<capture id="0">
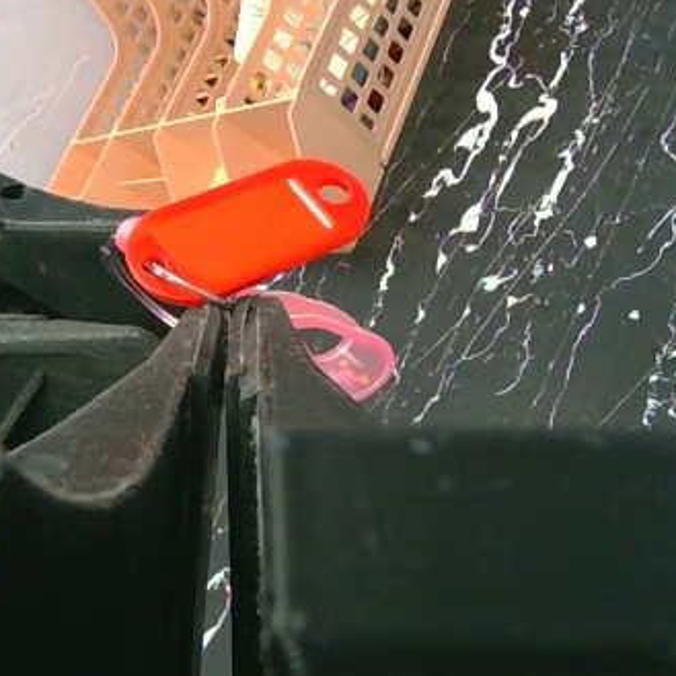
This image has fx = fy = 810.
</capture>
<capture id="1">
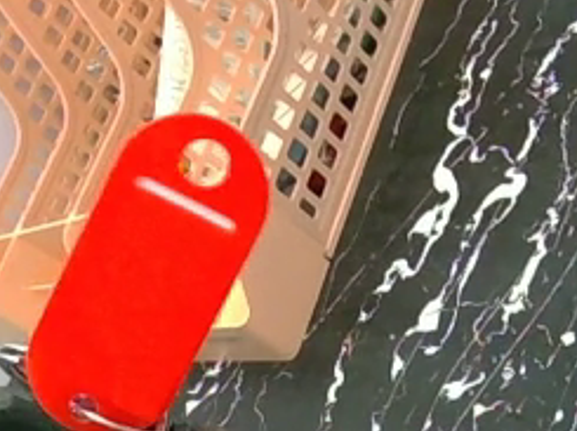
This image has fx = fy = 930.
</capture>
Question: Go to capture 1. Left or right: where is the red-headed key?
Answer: left

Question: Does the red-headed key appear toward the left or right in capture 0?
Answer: left

